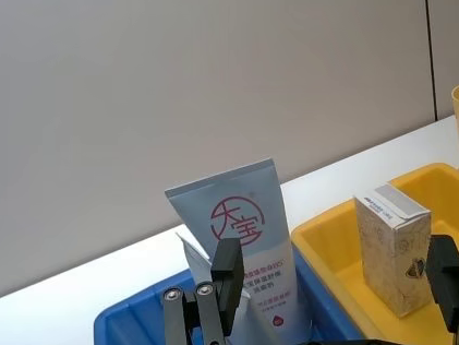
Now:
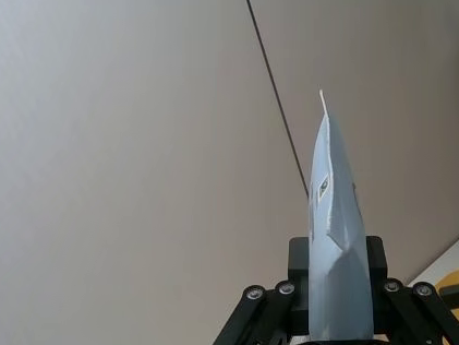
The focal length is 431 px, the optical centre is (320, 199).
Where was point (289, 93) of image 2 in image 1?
out of view
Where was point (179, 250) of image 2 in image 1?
out of view
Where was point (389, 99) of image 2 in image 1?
out of view
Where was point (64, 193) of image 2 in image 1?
out of view
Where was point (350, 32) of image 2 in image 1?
out of view
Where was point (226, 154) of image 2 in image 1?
out of view
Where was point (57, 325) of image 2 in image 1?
out of view
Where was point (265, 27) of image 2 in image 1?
out of view
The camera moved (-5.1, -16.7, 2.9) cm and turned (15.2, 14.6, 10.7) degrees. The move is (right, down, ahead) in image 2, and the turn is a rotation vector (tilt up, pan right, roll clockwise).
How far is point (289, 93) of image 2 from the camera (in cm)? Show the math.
Same point in image 1: out of view, so can't triangulate
Depth ≈ 52.7 cm
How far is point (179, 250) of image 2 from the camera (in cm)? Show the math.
Same point in image 1: out of view, so can't triangulate
Depth ≈ 46.2 cm
